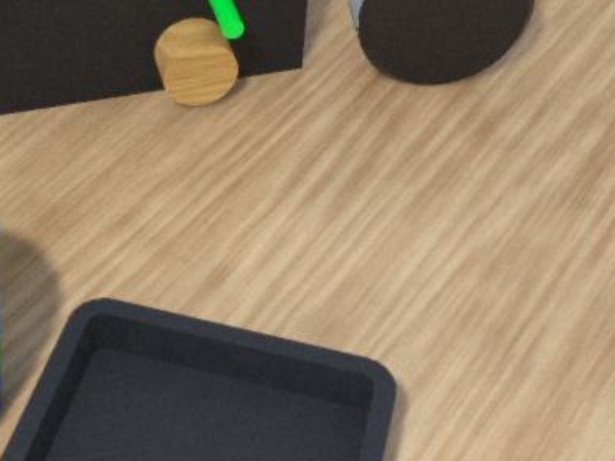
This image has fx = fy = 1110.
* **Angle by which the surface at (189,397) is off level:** 0 deg
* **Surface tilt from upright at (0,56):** 0 deg
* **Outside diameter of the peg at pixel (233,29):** 1 centimeter
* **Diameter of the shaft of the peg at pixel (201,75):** 4 centimeters
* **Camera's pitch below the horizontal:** 47 deg
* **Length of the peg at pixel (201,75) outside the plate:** 2 centimeters
